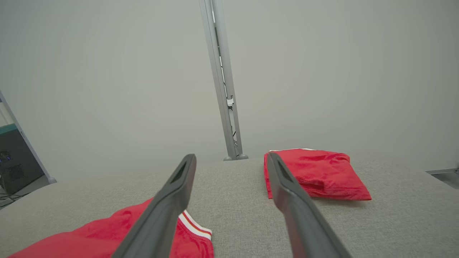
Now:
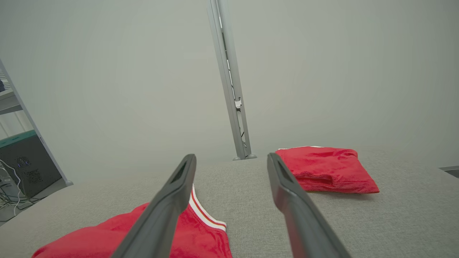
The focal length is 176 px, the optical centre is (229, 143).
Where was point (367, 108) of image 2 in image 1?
[359, 111]
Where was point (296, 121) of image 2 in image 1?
[288, 122]
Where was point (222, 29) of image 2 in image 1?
[215, 24]
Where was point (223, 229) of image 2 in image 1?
[209, 237]
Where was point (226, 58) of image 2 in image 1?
[219, 55]
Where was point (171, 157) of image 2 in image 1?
[160, 155]
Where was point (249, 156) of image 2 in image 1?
[240, 156]
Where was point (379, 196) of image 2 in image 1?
[371, 203]
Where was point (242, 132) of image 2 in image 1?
[234, 131]
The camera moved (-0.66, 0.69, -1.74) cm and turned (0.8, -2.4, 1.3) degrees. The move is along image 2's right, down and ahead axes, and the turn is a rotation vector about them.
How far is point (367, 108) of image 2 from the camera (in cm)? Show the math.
Same point in image 1: (359, 111)
Lens distortion: small
Corrected for the turn = (359, 111) rotated by (-0.8, 2.4, -1.3) degrees = (370, 109)
Disparity in x = 370 - 367 = 3 px, too small to triangulate
Depth ≈ 67.3 cm
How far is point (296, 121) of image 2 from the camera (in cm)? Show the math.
Same point in image 1: (288, 122)
Lens distortion: small
Corrected for the turn = (288, 122) rotated by (-0.8, 2.4, -1.3) degrees = (296, 123)
Disparity in y = 123 - 121 = 2 px, too small to triangulate
Depth ≈ 72.6 cm
